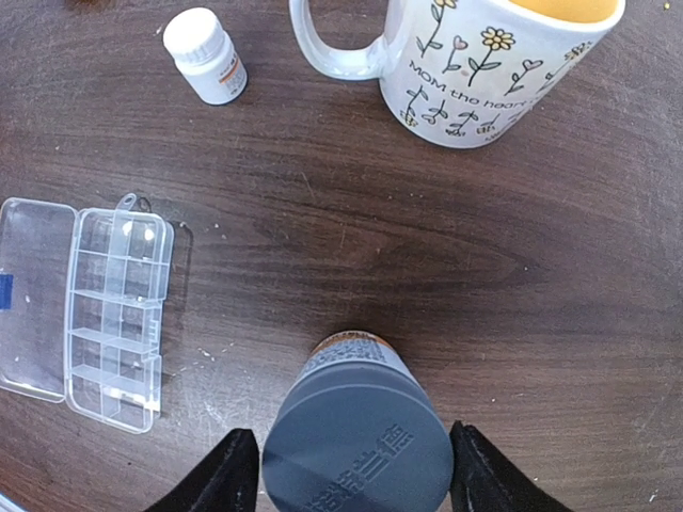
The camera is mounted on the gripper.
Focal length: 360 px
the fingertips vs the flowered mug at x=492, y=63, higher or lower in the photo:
lower
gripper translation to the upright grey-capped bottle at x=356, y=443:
0.001 metres to the right / 0.009 metres up / 0.006 metres back
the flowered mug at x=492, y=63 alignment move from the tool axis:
0.050 metres to the right / 0.105 metres up
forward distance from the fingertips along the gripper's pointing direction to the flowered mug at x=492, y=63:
0.064 metres
